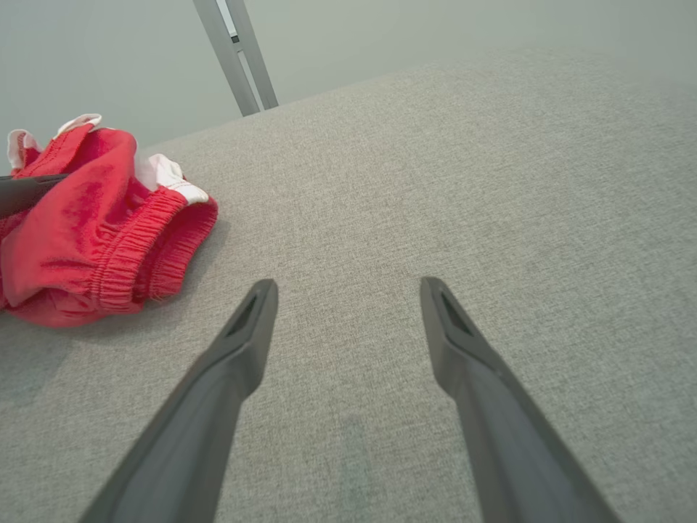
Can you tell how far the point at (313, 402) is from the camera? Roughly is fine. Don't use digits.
One hundred sixty-two millimetres.
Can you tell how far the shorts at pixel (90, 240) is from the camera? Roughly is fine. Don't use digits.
One hundred seventy-seven millimetres.
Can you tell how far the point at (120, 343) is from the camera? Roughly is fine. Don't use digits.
One hundred ninety-eight millimetres.
